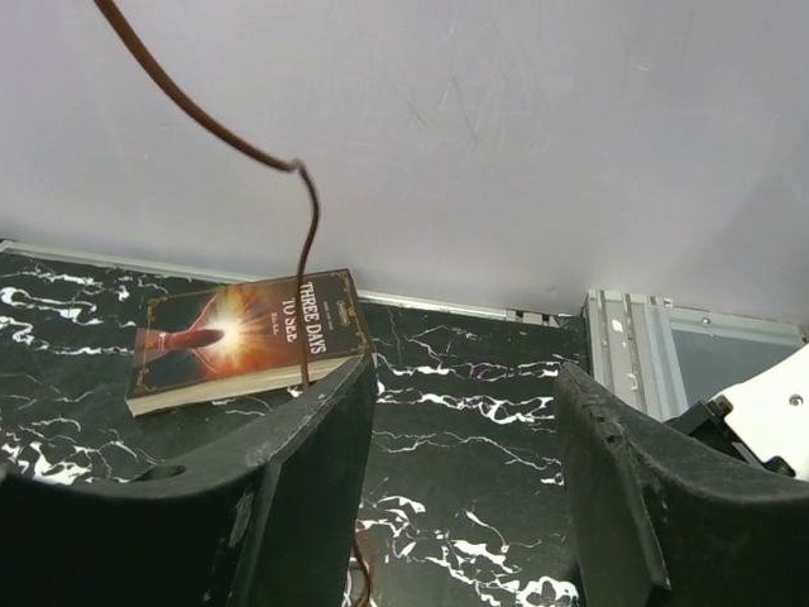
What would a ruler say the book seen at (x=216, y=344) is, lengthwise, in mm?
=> 208
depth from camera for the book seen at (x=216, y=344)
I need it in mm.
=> 505
